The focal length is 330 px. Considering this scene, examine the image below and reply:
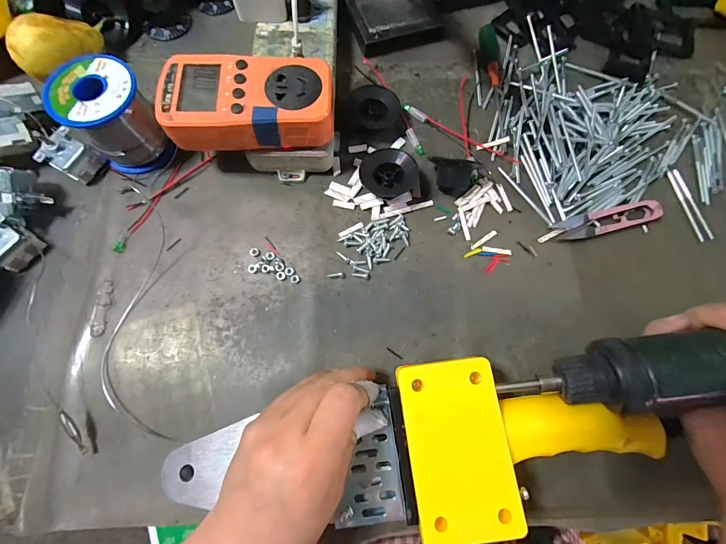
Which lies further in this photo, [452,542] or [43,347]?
[43,347]

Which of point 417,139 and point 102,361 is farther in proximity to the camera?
point 417,139

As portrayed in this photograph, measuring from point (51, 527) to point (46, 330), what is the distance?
132 millimetres

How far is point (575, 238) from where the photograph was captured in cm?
29.0

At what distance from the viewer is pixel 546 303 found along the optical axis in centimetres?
27.6

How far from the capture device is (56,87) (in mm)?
249

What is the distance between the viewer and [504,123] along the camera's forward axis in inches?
12.63

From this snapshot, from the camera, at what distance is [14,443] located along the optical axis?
234 mm

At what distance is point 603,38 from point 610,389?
0.381m

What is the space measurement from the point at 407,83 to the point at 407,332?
0.828 ft

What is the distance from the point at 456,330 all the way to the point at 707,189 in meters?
0.279

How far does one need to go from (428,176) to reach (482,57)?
15.6 cm

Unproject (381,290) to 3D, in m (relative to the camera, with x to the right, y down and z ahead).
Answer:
(0.015, 0.015, 0.275)

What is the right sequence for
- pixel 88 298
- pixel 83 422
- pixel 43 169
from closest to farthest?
pixel 83 422
pixel 88 298
pixel 43 169

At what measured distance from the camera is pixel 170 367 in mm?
251

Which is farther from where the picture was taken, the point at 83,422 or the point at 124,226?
the point at 124,226

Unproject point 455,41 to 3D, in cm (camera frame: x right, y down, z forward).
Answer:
(9.8, -24.5, 35.3)

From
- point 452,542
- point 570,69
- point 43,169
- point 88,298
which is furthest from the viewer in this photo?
point 570,69

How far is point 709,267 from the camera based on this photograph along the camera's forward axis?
0.970 ft

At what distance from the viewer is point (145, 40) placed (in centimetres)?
34.3

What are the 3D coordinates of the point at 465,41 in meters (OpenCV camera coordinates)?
(0.109, -0.246, 0.354)

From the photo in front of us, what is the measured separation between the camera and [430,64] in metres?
0.345

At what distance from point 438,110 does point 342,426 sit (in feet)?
0.989
